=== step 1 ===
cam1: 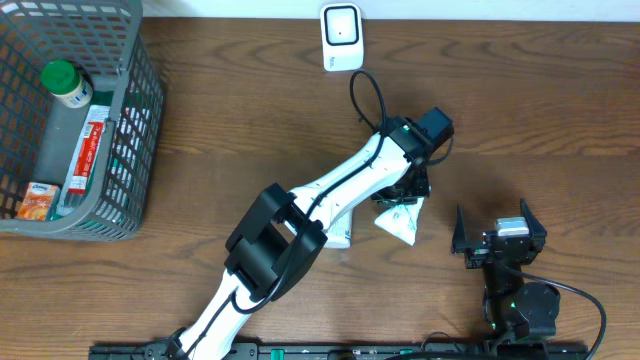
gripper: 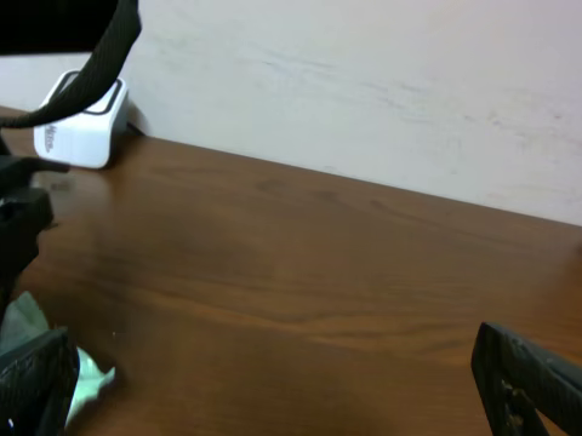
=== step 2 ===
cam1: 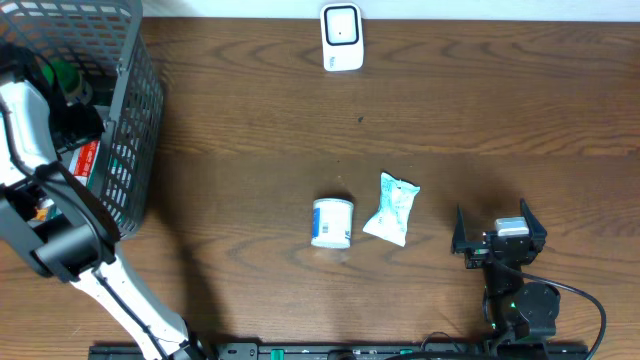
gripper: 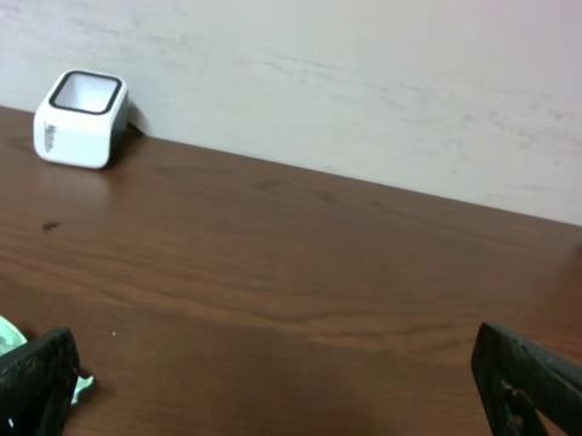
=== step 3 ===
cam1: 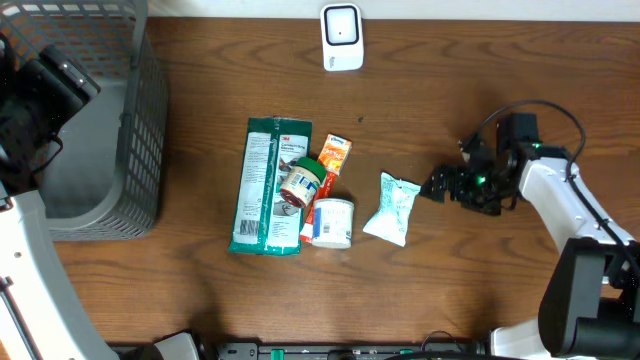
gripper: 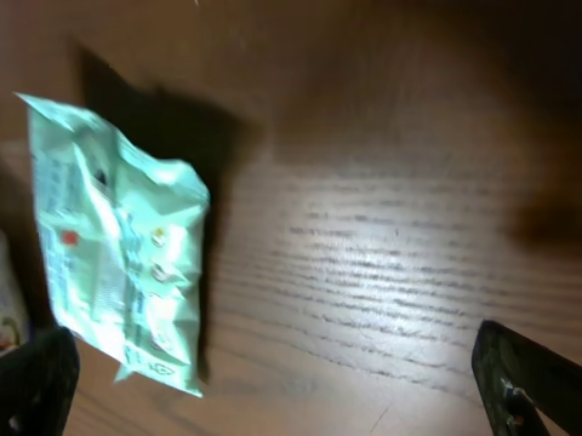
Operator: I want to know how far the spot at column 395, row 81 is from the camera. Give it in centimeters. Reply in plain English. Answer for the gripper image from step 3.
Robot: The camera sees the spot at column 395, row 81 at a depth of 11.3 centimetres.
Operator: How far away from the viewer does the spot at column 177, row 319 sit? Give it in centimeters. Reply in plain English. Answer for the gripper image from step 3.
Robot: The depth at the spot at column 177, row 319 is 15.8 centimetres.
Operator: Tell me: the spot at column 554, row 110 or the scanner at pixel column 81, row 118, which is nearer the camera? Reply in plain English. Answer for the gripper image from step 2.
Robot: When the spot at column 554, row 110 and the scanner at pixel column 81, row 118 are compared by distance to the camera, the closer is the scanner at pixel column 81, row 118.
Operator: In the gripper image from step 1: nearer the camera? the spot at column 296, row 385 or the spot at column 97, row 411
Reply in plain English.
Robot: For the spot at column 296, row 385 versus the spot at column 97, row 411, closer to the camera is the spot at column 97, row 411.
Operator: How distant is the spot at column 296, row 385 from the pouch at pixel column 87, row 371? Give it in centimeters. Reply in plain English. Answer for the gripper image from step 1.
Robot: The pouch at pixel column 87, row 371 and the spot at column 296, row 385 are 14.1 centimetres apart.
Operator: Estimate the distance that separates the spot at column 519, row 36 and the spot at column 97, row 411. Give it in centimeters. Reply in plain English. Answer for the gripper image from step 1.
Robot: The estimated distance from the spot at column 97, row 411 to the spot at column 519, row 36 is 62.7 centimetres.
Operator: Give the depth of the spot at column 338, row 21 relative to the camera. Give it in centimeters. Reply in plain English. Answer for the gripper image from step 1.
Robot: The range from the camera to the spot at column 338, row 21 is 51.9 centimetres.
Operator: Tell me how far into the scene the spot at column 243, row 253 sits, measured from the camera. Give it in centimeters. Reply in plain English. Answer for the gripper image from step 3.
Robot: Looking through the camera, the spot at column 243, row 253 is about 15.7 centimetres away.
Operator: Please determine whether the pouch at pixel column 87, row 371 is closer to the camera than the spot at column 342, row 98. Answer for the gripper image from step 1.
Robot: Yes.
